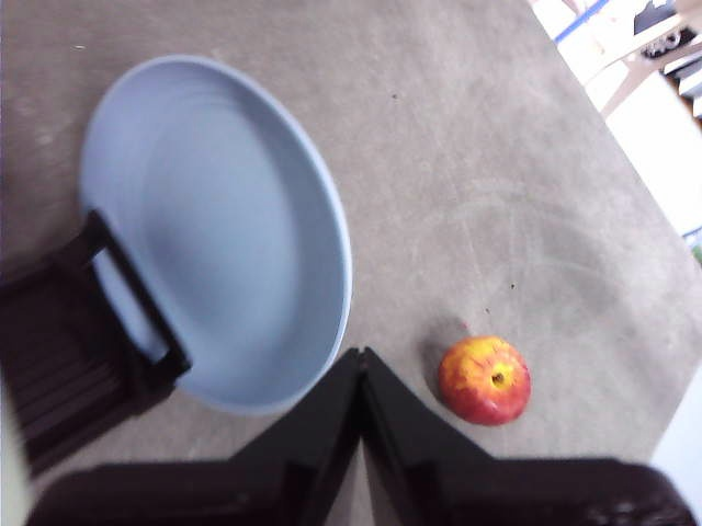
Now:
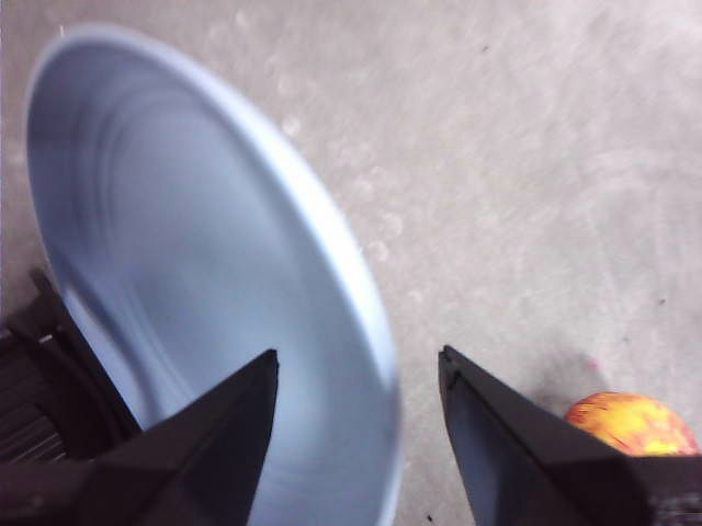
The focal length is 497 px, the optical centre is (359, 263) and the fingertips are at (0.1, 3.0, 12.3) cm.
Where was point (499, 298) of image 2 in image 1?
[401, 274]
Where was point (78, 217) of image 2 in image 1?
[119, 186]
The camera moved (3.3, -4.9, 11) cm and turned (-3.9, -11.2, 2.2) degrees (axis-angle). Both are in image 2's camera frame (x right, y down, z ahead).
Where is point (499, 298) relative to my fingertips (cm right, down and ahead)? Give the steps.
Match in image 1: (401, 274)
Lens distortion: small
Corrected for the turn = (401, 274) rotated by (3.9, 11.2, -2.2) degrees = (502, 236)
Shift in y = 236 - 298 = -62 px
Pixels from centre = 236 - 263 = -27 px
Depth = (focal length × move down - pixels from centre × move ahead) / shift = (497 × (-4.9) - (-27) × 11) / (-62) = (-2435.3 - (-297)) / (-62) = -2138.3 / (-62) = 34.5 cm
Right of the camera = (x - centre x) × depth / focal length = (499 - 359) × 34.5 / 497 = 9.7 cm
Down from the camera = (y - centre y) × depth / focal length = (298 - 263) × 34.5 / 497 = 2.4 cm
Offset = (right, down, depth) - fingertips = (9.7, 2.4, 34.5) - (0.1, 3.0, 12.3) = (9.6, -0.6, 22.2) cm
Between the fingers? no
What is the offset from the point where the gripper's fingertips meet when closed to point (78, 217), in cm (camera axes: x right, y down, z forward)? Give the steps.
Match in image 1: (119, 186)
Lens distortion: small
Corrected for the turn = (119, 186) rotated by (3.9, 11.2, -2.2) degrees = (225, 165)
Shift in x = 225 - 78 = 147 px
Pixels from centre = 225 - 359 = -134 px
Depth = (focal length × move right - pixels from centre × move ahead) / shift = (497 × 3.3 - (-134) × 11) / 147 = (1640.1 - (-1474)) / 147 = 3114.1 / 147 = 21.2 cm
Right of the camera = (x - centre x) × depth / focal length = (78 - 359) × 21.2 / 497 = -12.0 cm
Down from the camera = (y - centre y) × depth / focal length = (217 - 263) × 21.2 / 497 = -2.0 cm
Offset = (right, down, depth) - fingertips = (-12.0, -2.0, 21.2) - (0.1, 3.0, 12.3) = (-12.1, -5.0, 8.9) cm
Between the fingers? no
